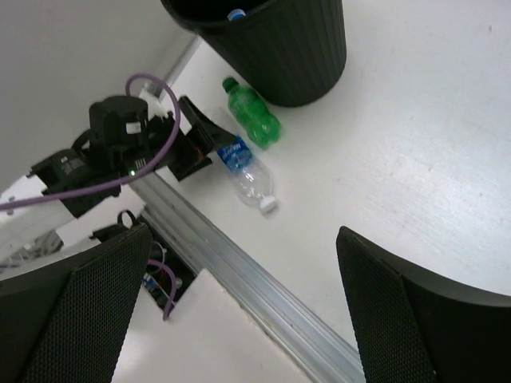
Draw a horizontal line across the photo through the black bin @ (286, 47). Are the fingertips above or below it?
Below.
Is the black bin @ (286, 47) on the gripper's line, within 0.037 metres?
Nope.
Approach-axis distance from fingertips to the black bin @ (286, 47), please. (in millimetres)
Approx. 327 millimetres.
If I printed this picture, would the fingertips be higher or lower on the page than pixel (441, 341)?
Higher.
